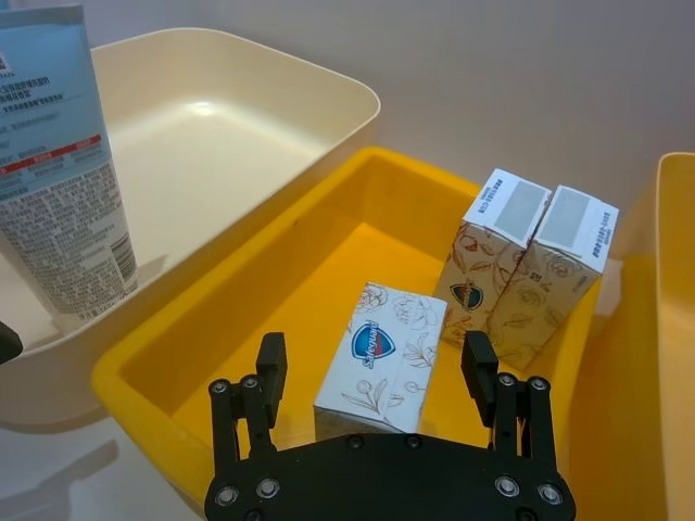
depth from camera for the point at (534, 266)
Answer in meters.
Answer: 0.219 meters.
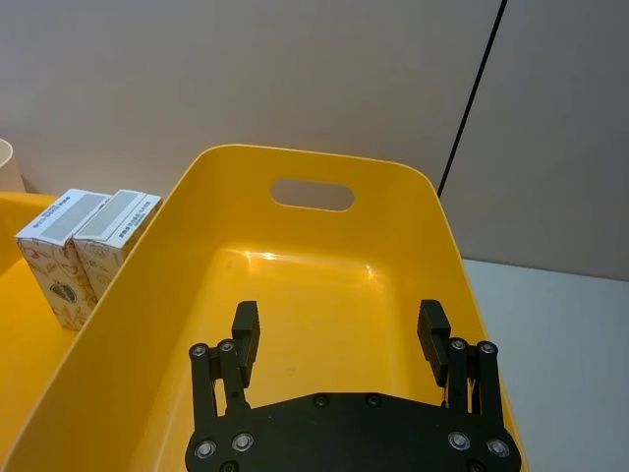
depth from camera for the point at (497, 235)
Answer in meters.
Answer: 0.414 meters.
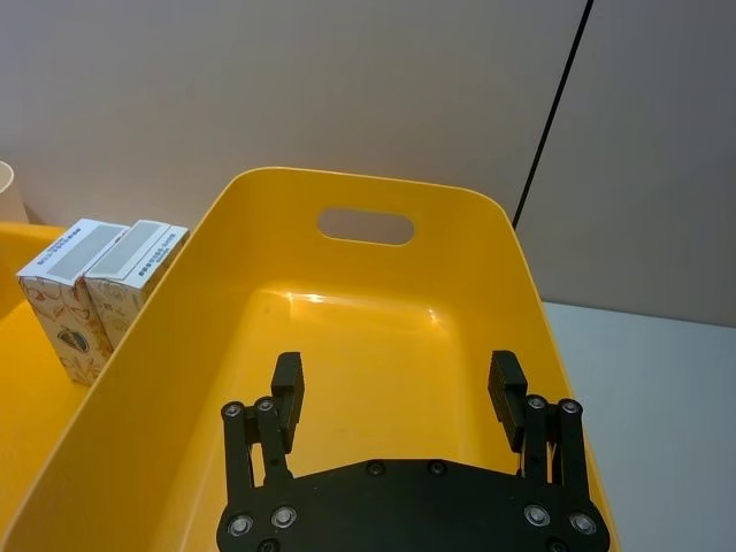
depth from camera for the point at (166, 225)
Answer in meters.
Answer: 0.291 meters.
